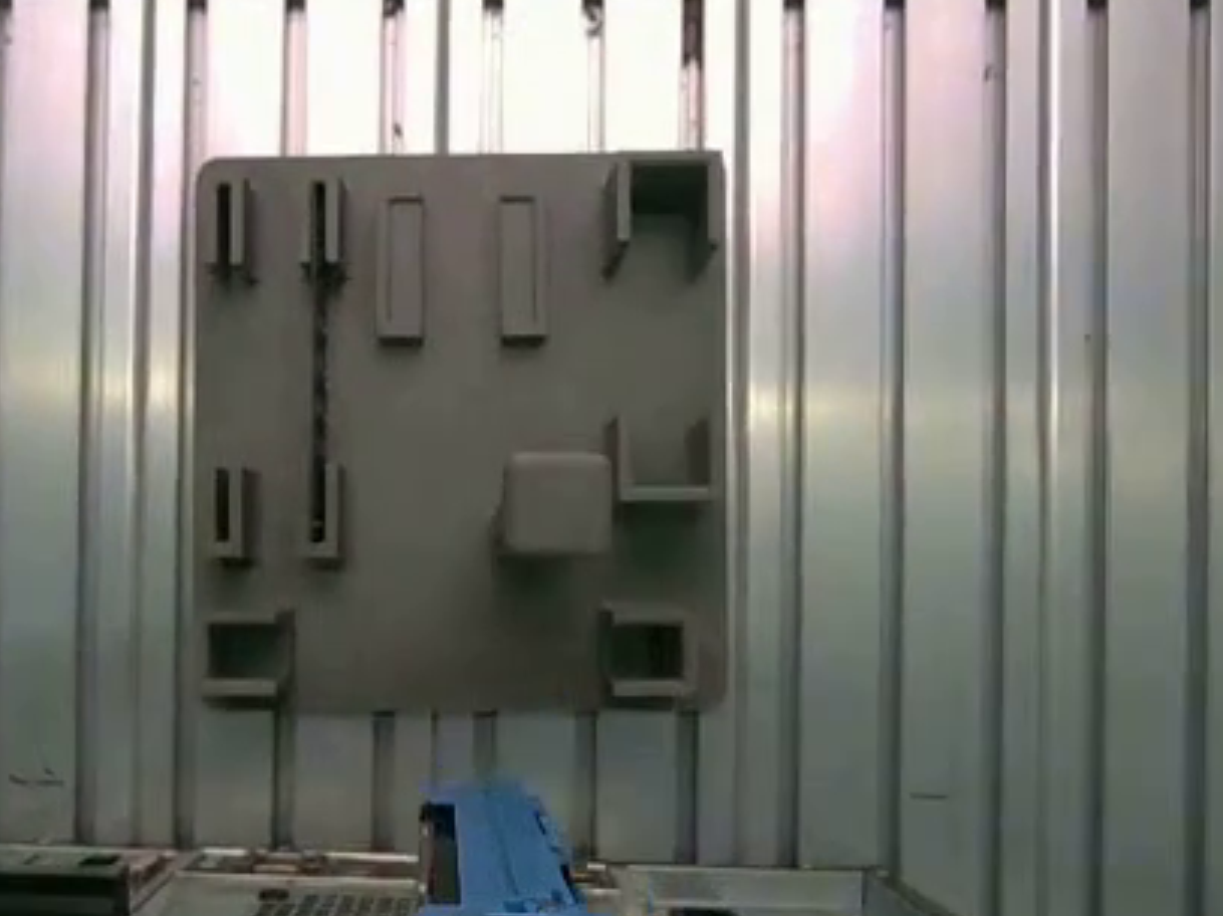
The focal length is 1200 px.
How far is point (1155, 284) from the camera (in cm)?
46.9
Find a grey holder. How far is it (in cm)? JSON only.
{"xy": [459, 483], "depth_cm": 46.6}
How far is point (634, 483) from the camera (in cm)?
46.2
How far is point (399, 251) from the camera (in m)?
0.46
